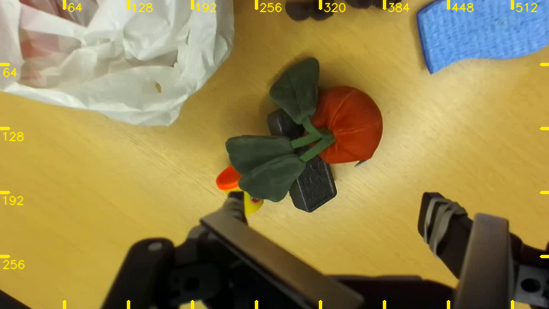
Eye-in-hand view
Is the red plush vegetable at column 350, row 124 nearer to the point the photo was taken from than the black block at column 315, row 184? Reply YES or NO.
YES.
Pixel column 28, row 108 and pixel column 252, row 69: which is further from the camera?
For pixel column 28, row 108 versus pixel column 252, row 69, the deeper object is pixel column 28, row 108.
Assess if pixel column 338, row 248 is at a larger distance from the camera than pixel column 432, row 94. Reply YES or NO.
YES.
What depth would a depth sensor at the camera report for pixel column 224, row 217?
Pixel column 224, row 217 is at a depth of 4.8 inches.
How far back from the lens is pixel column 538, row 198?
Relative to the camera, pixel column 538, row 198 sits at a depth of 15.5 inches.
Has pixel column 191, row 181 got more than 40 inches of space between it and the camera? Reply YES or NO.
NO.
